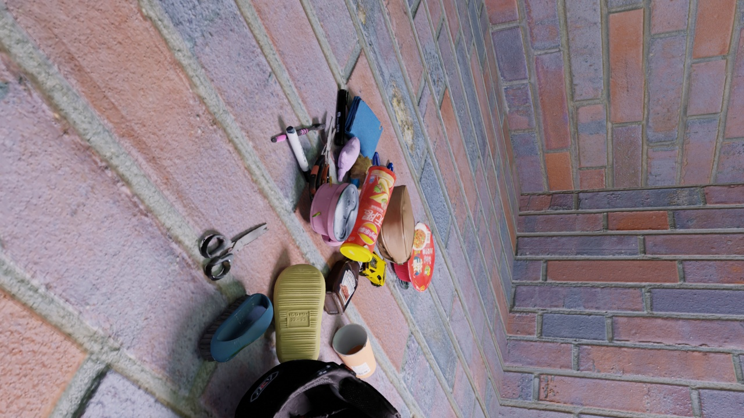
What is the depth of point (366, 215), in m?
1.141
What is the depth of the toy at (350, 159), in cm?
120.1
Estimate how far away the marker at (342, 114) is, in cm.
119.8
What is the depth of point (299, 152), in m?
1.014
